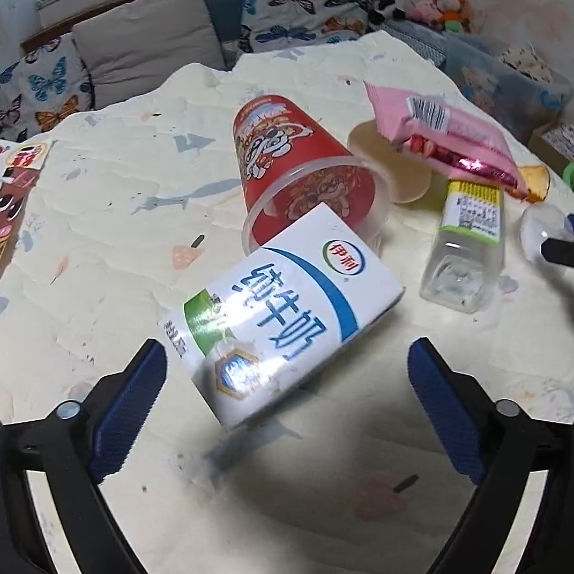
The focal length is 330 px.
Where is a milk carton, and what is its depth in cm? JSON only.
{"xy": [269, 322], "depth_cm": 14.8}
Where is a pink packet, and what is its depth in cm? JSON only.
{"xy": [460, 145], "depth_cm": 18.6}
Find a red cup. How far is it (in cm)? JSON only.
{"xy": [292, 164], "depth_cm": 16.1}
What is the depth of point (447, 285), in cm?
18.9
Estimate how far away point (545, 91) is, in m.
0.651
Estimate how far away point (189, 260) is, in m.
0.236
